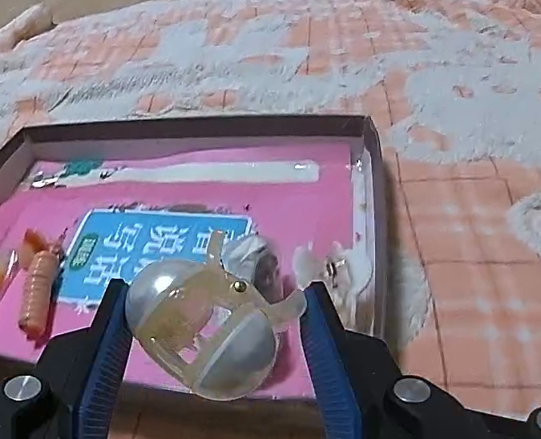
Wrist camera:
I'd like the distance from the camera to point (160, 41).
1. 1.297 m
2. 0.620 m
2. 0.620 m

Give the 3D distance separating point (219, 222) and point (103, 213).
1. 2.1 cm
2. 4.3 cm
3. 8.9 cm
3. 8.9 cm

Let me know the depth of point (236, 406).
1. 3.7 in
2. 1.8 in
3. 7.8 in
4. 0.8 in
3. 7.8 in

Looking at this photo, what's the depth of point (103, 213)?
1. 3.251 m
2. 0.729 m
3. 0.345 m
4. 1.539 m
3. 0.345 m

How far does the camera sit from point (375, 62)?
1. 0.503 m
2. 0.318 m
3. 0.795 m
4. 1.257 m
1. 0.503 m

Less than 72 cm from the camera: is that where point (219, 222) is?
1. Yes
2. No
1. Yes

